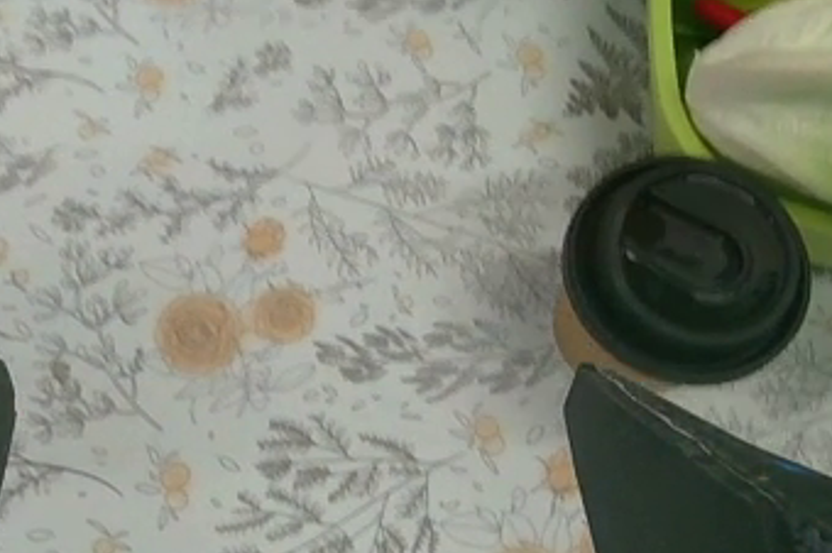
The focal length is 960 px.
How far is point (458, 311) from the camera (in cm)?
44.4
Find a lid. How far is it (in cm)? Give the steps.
Pixel: (686, 263)
Opposite edges: (564, 270), (808, 270)
Apparent span = 808 - 564 = 244 px
Physical span ≈ 8.5 cm
Depth = focal length × physical span / apparent span = 960 × 8.5 / 244 = 33.4 cm
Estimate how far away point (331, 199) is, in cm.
46.5
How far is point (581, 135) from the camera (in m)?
0.473
